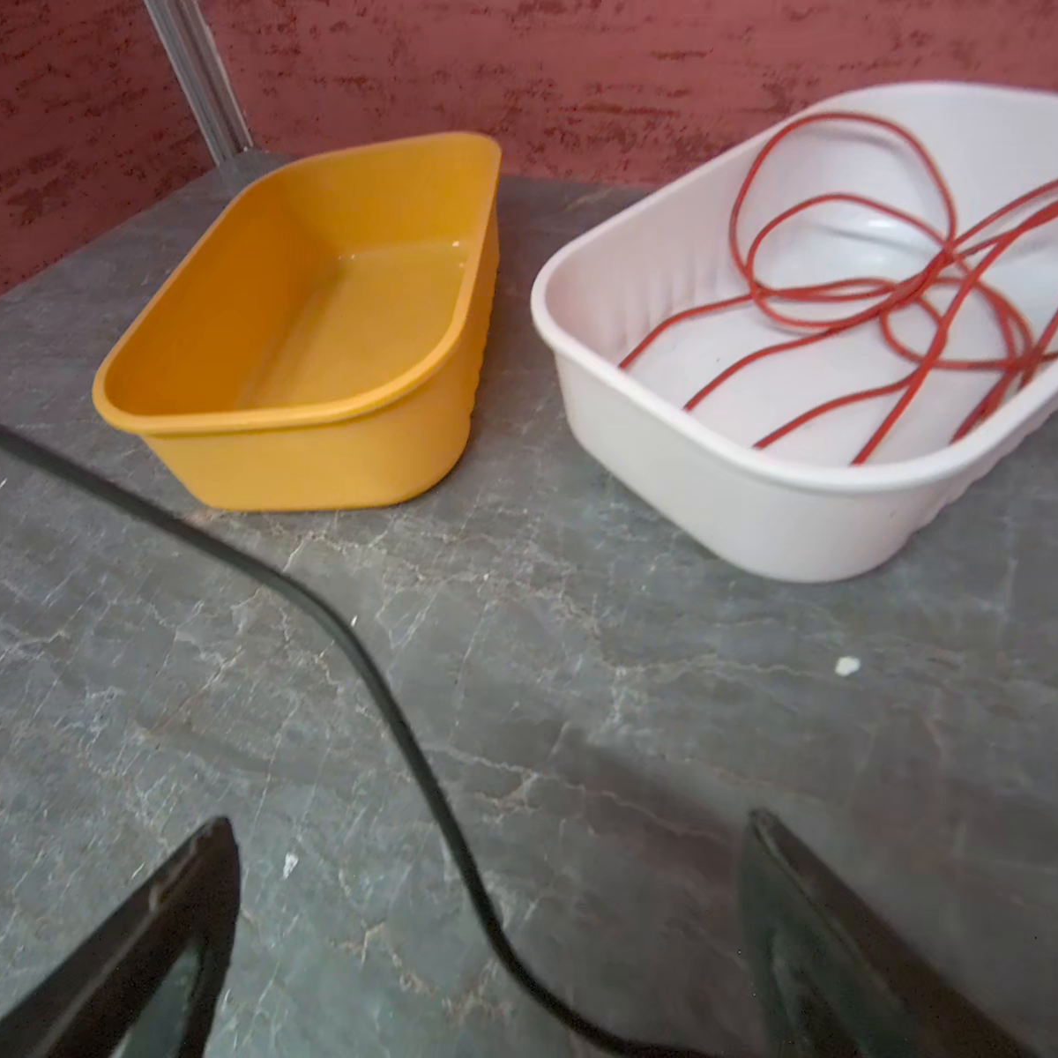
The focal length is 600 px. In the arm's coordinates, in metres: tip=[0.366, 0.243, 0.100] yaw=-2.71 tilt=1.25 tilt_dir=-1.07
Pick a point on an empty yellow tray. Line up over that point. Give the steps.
Empty yellow tray: pixel (301, 458)
Going straight down, the gripper lands at: (535, 963)
Error right in the image ~ -0.075 m
Error up in the image ~ 0.148 m
Image right, in the arm's axes = (cos(yaw), sin(yaw)) = (cos(-2.71), sin(-2.71)) = (-0.908, -0.418)
Image up, in the arm's axes = (-sin(yaw), cos(yaw)) = (0.418, -0.908)
Move = error right * image right + error up * image up = -0.075 * (-0.908, -0.418) + 0.148 * (0.418, -0.908) = (0.130, -0.103) m
Goal = tip + move = (0.366, 0.243) + (0.130, -0.103) = (0.496, 0.140) m
Distance to move = sqrt(0.130**2 + (-0.103)**2) = 0.166 m
Already lined up (within 0.02 m)? 0.166 >= 0.02, so no
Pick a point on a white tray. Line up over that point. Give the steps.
White tray: pixel (740, 512)
Going straight down, the gripper lands at: (535, 963)
Error right in the image ~ 0.076 m
Error up in the image ~ 0.097 m
Image right, in the arm's axes = (cos(yaw), sin(yaw)) = (cos(-2.71), sin(-2.71)) = (-0.908, -0.418)
Image up, in the arm's axes = (-sin(yaw), cos(yaw)) = (0.418, -0.908)
Move = error right * image right + error up * image up = 0.076 * (-0.908, -0.418) + 0.097 * (0.418, -0.908) = (-0.028, -0.120) m
Goal = tip + move = (0.366, 0.243) + (-0.028, -0.120) = (0.338, 0.123) m
Distance to move = sqrt((-0.028)**2 + (-0.120)**2) = 0.123 m
Already lined up (within 0.02 m)? 0.123 >= 0.02, so no
